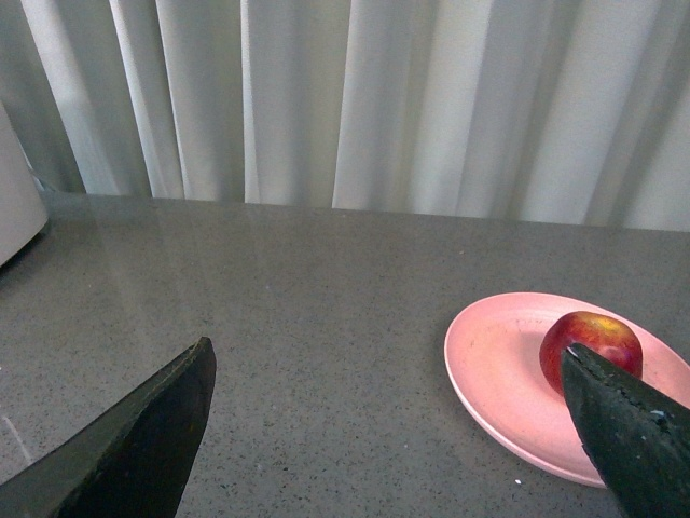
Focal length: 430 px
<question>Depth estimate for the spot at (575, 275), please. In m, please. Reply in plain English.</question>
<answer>From the lens, the spot at (575, 275) is about 0.570 m away.</answer>
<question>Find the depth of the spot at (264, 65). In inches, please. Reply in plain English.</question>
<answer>From the viewpoint of this photo, the spot at (264, 65) is 23.9 in away.</answer>
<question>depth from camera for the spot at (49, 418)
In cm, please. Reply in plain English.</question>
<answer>Seen from the camera, the spot at (49, 418) lies at a depth of 37.1 cm.</answer>
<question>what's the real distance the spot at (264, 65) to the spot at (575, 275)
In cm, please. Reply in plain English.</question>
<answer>The direct distance between the spot at (264, 65) and the spot at (575, 275) works out to 51.6 cm.</answer>
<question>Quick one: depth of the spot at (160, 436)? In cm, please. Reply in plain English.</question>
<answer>The spot at (160, 436) is at a depth of 7.6 cm.</answer>
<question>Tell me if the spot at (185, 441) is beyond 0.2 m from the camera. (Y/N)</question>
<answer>N</answer>
